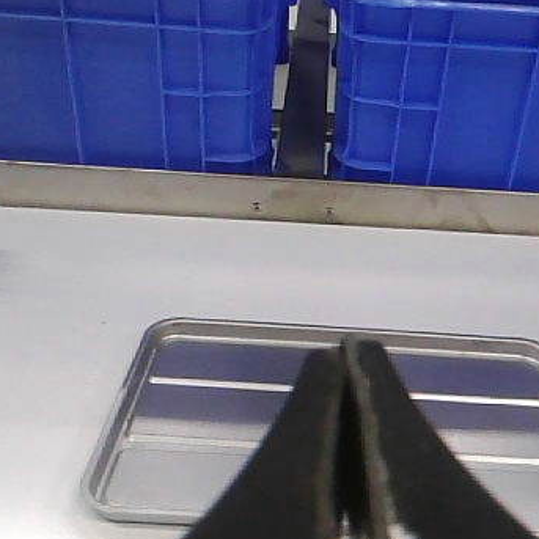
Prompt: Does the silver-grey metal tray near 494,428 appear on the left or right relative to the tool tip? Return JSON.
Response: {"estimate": "right"}

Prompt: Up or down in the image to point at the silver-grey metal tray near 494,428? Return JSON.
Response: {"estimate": "down"}

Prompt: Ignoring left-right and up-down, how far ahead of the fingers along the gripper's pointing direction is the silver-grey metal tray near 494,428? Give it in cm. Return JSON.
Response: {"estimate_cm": 23.4}

